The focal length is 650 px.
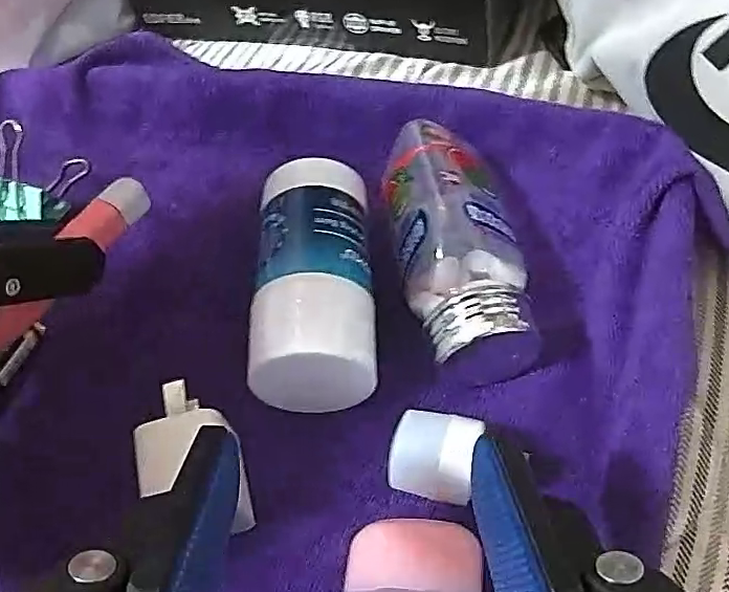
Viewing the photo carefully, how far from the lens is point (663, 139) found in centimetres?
18.8

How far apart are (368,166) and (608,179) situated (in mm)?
89

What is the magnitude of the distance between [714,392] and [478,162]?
0.105m

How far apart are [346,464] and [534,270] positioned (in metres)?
0.085

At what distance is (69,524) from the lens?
17.9 cm

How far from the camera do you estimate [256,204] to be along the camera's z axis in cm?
24.3

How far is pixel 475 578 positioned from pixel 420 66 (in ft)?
0.761

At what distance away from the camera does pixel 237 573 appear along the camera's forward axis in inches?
6.48

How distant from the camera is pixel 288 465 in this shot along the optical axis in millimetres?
182

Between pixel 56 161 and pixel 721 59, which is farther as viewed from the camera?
pixel 56 161

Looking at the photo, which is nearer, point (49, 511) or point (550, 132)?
point (49, 511)

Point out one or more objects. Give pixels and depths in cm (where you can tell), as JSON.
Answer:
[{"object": "clear pill bottle", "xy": [451, 238]}, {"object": "white cap", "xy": [432, 454], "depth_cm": 15.7}, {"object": "purple towel", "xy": [582, 187], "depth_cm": 20.3}, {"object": "white charger plug", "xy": [174, 454]}, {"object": "teal binder clip", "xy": [18, 195], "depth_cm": 24.5}]

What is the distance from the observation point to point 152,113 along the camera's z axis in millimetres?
264

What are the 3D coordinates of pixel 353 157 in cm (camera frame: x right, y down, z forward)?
(-0.4, -5.2, 23.9)

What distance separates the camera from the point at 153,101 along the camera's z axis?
26.1 cm

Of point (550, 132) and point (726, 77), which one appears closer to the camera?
point (726, 77)

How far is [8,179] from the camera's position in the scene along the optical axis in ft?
0.813

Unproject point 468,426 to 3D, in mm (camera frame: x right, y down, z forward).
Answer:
(26, 33, 159)
